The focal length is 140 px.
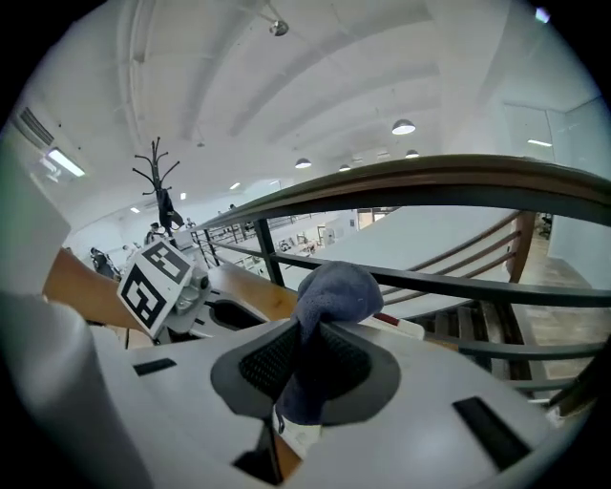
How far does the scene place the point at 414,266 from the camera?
1.607 meters

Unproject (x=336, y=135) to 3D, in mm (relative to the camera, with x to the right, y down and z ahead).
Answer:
(1180, -4615, 4990)

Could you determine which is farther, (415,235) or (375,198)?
(415,235)

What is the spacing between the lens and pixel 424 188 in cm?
17.2

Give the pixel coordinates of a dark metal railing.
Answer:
(457, 181)

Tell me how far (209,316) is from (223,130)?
5.825m

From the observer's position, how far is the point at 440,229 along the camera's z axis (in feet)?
4.186

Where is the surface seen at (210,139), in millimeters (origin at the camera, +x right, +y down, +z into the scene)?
(-3340, -3716, 3736)

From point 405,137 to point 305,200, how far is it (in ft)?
26.337

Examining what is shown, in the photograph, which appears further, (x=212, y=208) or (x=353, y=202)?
(x=212, y=208)

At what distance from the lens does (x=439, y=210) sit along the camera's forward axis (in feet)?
4.105

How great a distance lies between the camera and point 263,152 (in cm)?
532.3

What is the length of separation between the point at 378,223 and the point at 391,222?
19.2 centimetres

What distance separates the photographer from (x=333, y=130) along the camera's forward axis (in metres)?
4.681

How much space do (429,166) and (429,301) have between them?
2.200 m

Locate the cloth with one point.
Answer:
(329, 291)

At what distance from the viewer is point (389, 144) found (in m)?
5.668

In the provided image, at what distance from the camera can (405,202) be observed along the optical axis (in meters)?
0.205

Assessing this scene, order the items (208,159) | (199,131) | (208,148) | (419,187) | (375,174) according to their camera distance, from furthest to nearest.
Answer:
1. (208,159)
2. (208,148)
3. (199,131)
4. (375,174)
5. (419,187)
